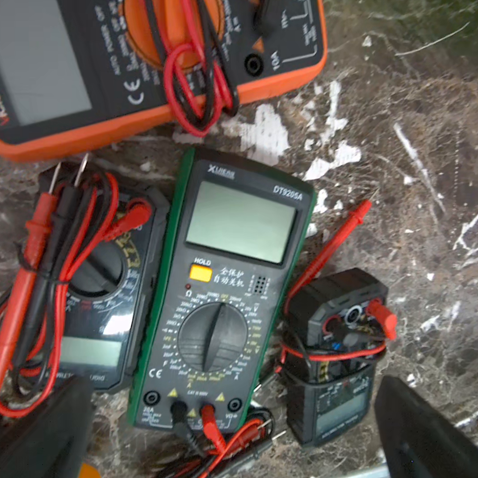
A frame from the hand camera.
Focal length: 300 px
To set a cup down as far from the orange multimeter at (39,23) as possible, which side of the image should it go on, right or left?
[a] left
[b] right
b
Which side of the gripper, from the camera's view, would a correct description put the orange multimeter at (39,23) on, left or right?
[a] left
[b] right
a
